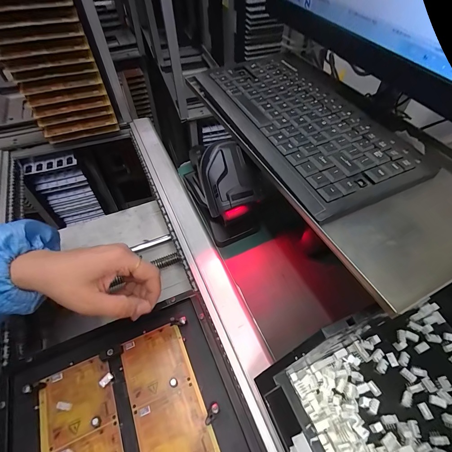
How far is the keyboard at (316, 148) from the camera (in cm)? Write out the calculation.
Endpoints: (196, 75), (438, 171)
Physical span ~ 31.2 cm
Span in pixels = sqrt((438 - 196)**2 + (171 - 75)**2) = 260 px
Focal length ~ 270 px
Distance = focal length * physical span / span in pixels = 270 * 31.2 / 260 = 32.4 cm
